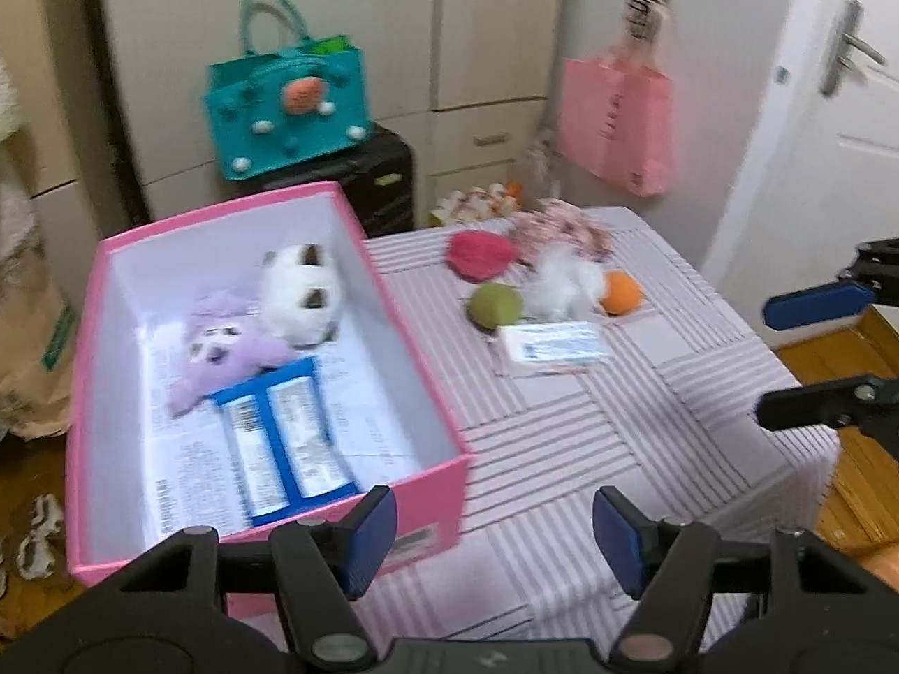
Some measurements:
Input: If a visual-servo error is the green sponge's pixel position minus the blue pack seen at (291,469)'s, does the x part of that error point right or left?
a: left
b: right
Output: b
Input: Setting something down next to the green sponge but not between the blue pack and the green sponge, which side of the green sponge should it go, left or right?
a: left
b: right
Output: b
